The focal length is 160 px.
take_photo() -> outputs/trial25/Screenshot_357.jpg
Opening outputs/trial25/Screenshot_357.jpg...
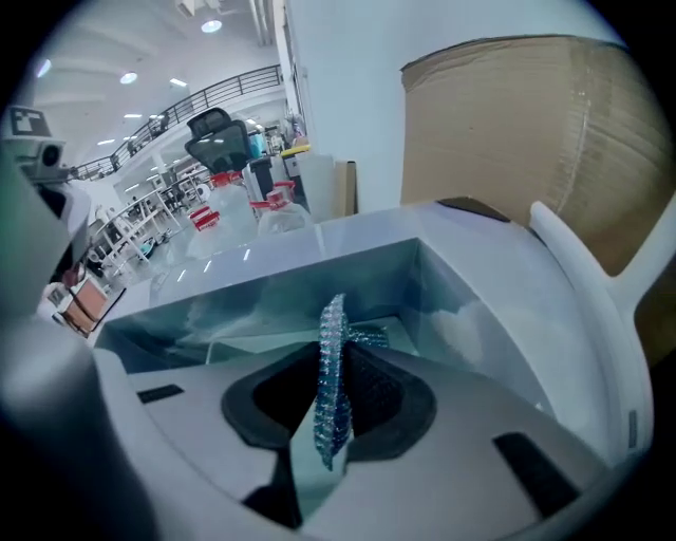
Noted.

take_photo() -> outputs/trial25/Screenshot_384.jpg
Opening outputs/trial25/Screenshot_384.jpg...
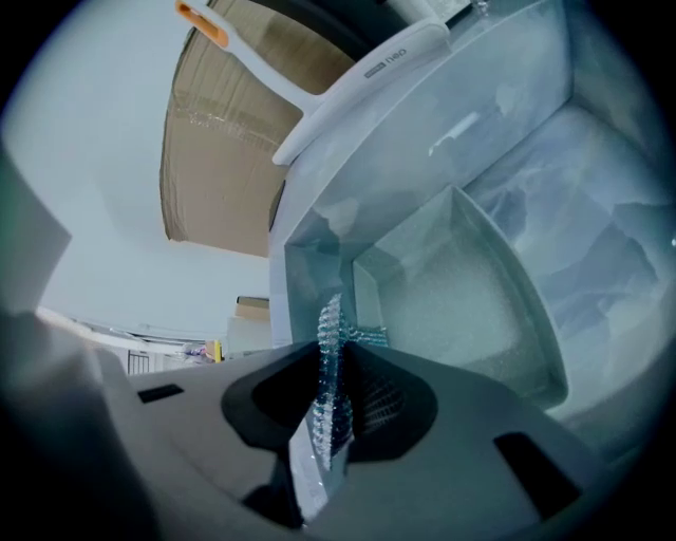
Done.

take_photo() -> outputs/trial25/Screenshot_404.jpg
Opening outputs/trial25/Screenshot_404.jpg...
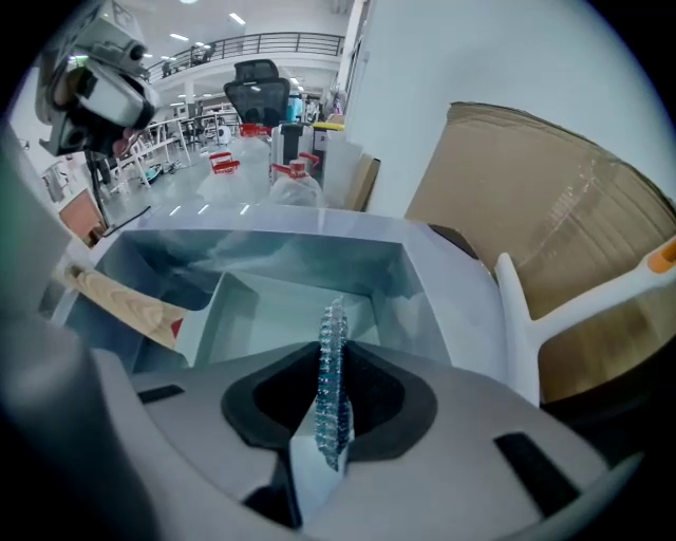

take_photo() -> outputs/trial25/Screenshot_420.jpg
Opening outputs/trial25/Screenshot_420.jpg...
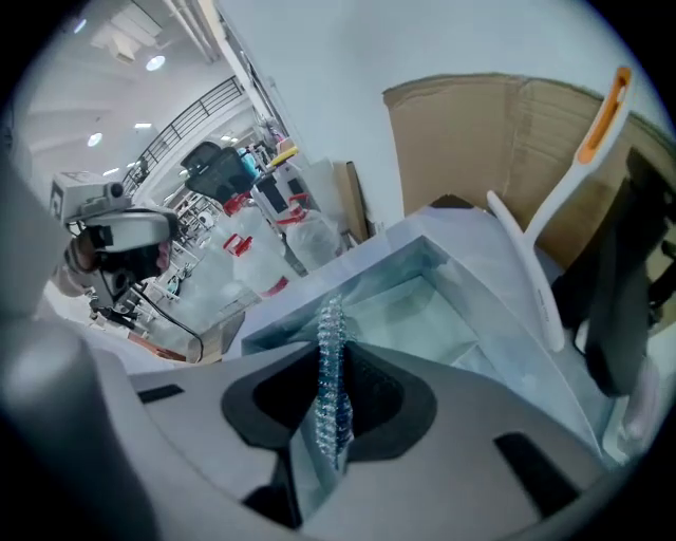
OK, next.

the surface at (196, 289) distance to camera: 197.3 cm.
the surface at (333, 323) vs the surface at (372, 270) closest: The surface at (333, 323).
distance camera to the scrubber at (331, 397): 8.4 cm.
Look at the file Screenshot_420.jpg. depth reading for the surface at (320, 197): 95.6 cm.
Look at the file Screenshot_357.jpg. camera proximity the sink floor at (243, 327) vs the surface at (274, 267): The surface at (274, 267).
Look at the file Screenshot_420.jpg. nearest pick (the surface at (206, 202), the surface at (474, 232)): The surface at (474, 232).
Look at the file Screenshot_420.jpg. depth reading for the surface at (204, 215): 316.0 cm.
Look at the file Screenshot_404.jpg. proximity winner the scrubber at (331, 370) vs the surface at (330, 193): The scrubber at (331, 370).
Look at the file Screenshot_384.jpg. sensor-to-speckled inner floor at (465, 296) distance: 12.8 cm.
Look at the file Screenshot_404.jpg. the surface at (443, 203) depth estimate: 26.5 cm.
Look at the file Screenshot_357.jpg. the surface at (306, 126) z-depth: 138.3 cm.
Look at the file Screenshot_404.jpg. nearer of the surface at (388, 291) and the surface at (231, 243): The surface at (231, 243).
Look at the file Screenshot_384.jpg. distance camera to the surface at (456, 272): 14.1 cm.
